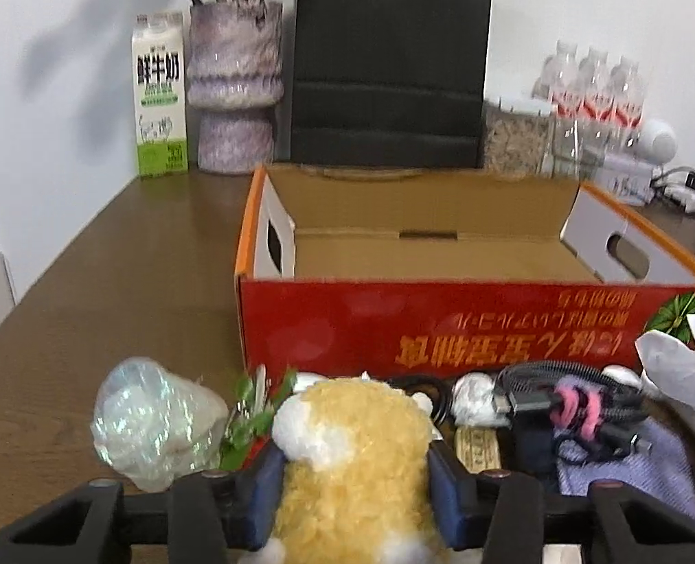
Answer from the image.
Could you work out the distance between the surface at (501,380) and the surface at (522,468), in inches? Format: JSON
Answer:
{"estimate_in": 2.4}
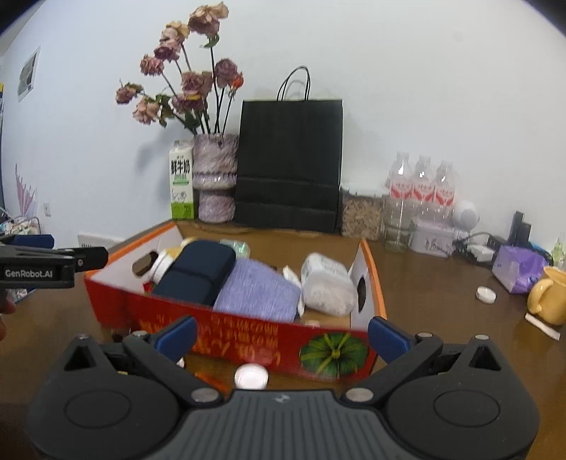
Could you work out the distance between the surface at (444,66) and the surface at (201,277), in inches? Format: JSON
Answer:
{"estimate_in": 30.4}
